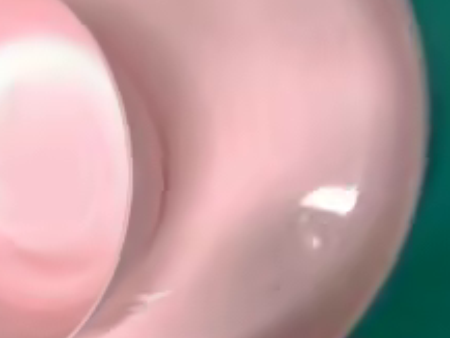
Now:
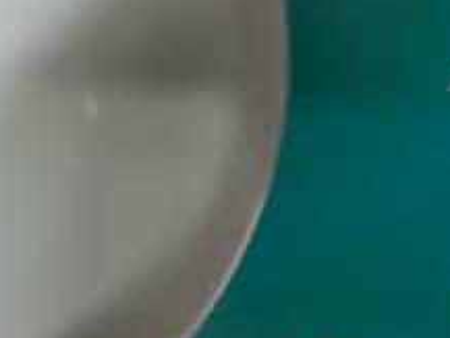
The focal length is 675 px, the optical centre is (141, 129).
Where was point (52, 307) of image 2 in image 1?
[232, 328]
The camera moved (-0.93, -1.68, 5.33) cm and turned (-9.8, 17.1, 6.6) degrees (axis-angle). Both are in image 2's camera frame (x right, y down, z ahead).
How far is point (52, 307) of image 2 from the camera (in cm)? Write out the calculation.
In image 1: (232, 328)
Lens distortion: small
Corrected for the turn = (232, 328) rotated by (9.8, -17.1, -6.6) degrees = (44, 207)
Shift in y = 207 - 307 = -100 px
Pixels from centre = 207 - 129 = 78 px
Depth = (focal length · move down - pixels from centre · move ahead) / shift = (675 · (-1.68) - 78 · 5.33) / (-100) = (-1134 - 415.74) / (-100) = -1549.74 / (-100) = 15.5 cm
